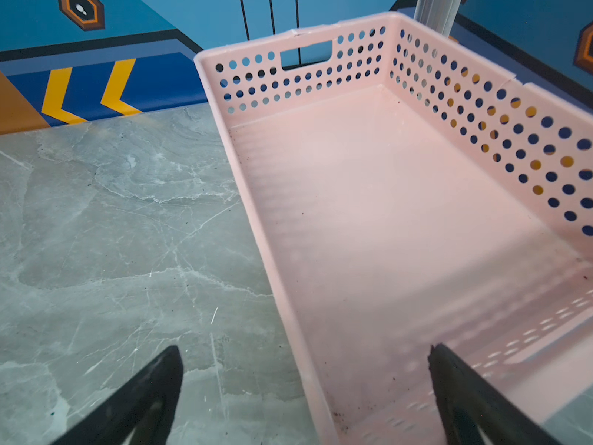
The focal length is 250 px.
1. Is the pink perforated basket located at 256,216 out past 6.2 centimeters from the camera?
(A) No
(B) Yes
B
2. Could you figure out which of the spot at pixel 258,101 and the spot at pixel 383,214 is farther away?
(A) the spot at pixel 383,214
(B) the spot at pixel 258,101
B
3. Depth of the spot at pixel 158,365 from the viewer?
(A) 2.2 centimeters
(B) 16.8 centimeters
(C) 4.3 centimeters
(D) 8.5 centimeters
D
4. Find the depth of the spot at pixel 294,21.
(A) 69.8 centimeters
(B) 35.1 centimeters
B
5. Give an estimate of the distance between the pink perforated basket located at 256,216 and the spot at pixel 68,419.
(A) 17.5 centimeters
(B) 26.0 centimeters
A
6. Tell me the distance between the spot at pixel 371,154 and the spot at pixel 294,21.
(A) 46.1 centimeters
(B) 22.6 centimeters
B
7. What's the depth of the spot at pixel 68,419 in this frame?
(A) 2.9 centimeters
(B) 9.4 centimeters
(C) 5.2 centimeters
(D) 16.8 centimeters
D
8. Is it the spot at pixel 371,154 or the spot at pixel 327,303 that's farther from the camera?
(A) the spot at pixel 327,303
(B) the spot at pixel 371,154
B
